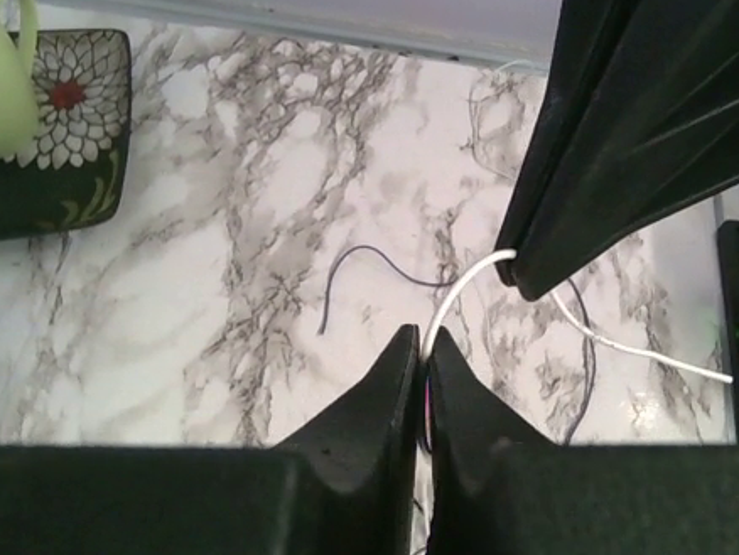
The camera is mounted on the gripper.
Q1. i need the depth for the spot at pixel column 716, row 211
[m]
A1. Roughly 0.525 metres from the viewpoint.

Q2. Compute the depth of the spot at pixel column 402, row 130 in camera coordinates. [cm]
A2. It's roughly 55.3 centimetres from the lens.

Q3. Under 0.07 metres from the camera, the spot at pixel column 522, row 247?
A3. No.

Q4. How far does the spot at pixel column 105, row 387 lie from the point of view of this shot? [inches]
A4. Maybe 18.0 inches.

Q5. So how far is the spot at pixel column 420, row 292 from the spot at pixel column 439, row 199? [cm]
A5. Close to 8.3 centimetres.

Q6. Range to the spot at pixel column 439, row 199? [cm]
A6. It's about 52.5 centimetres away.

